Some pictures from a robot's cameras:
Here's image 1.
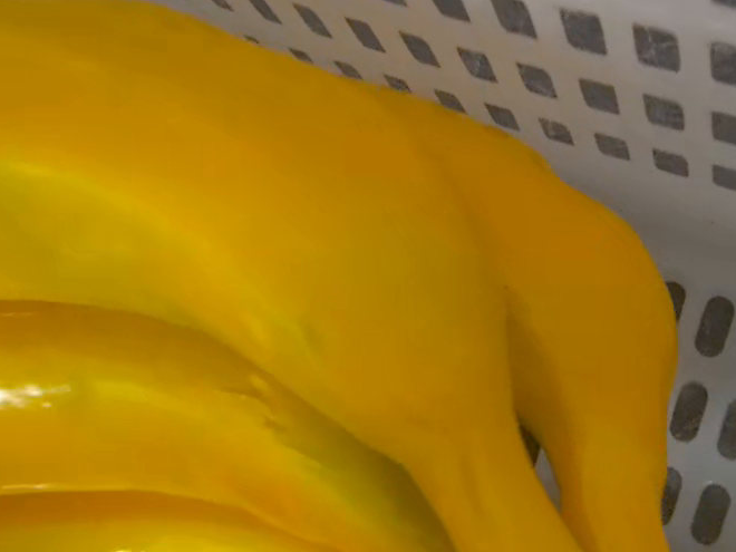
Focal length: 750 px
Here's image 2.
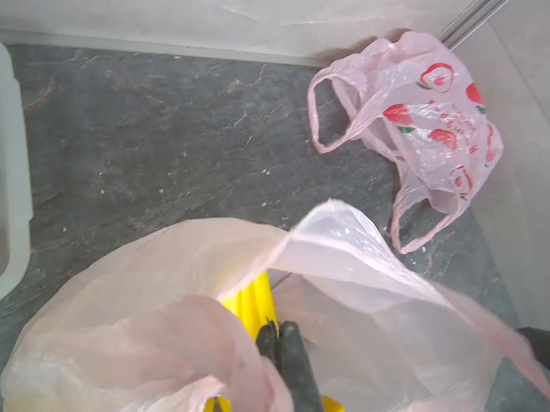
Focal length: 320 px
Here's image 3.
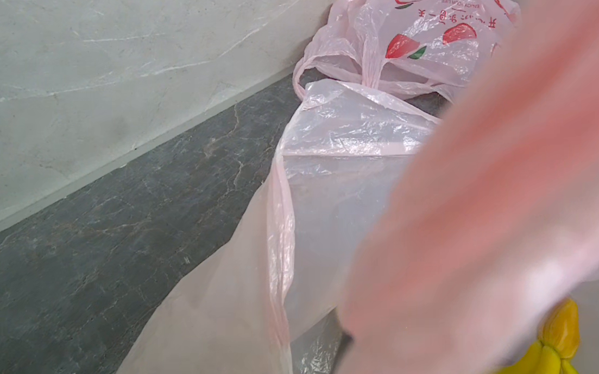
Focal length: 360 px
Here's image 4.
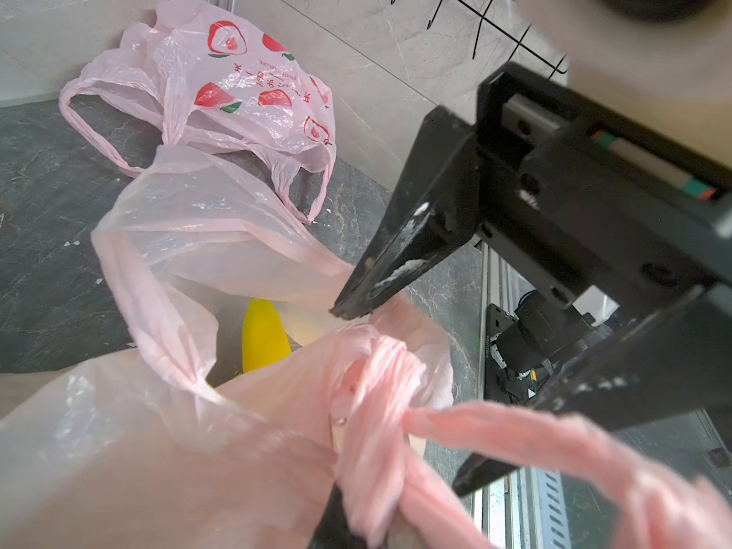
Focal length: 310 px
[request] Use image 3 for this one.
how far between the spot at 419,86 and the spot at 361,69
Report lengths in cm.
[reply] 9.5 cm
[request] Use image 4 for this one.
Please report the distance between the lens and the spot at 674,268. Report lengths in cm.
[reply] 7.3 cm
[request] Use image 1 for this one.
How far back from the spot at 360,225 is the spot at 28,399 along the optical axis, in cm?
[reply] 2.2 cm
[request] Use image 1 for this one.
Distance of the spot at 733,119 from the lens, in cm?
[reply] 10.2 cm
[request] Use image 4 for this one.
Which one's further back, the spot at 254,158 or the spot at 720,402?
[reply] the spot at 254,158
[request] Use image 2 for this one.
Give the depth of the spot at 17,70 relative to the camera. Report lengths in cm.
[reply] 42.2 cm
